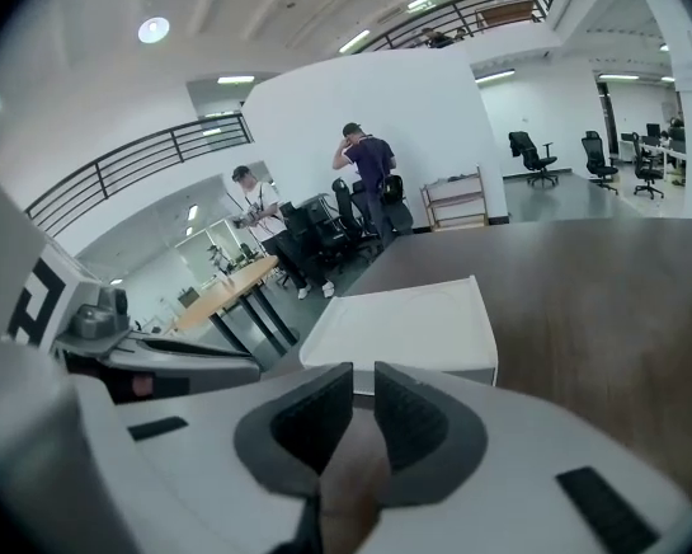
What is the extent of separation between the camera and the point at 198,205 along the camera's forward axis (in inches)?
139.04

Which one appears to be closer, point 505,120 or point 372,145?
point 372,145

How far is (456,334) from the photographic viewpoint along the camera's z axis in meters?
0.190

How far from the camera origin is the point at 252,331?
235.0 cm

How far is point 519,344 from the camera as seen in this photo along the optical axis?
197 mm

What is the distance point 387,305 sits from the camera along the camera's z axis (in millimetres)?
289

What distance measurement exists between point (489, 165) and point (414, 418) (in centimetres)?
257.7

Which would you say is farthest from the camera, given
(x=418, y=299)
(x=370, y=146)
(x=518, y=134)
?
(x=518, y=134)

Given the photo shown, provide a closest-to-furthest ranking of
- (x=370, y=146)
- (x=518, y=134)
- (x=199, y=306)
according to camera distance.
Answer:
(x=199, y=306) < (x=370, y=146) < (x=518, y=134)

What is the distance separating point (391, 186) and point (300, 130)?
7.168 ft

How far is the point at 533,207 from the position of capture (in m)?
1.891

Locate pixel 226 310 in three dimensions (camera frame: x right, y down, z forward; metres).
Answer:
(-2.272, 0.647, 3.335)

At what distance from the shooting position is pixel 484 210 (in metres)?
1.868

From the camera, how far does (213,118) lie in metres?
2.873

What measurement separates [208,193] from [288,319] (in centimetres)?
337.0

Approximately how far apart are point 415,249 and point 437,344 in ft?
1.473

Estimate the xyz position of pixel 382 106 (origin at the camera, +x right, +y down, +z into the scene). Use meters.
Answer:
(0.420, -2.130, 1.846)

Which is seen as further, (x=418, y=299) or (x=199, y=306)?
(x=199, y=306)

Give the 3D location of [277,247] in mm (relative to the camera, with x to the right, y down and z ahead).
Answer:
(-841, -360, 2264)

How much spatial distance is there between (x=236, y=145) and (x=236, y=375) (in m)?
4.772

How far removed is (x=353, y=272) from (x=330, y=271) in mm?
498

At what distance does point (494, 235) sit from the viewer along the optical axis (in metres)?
0.449

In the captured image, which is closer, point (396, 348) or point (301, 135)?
point (396, 348)
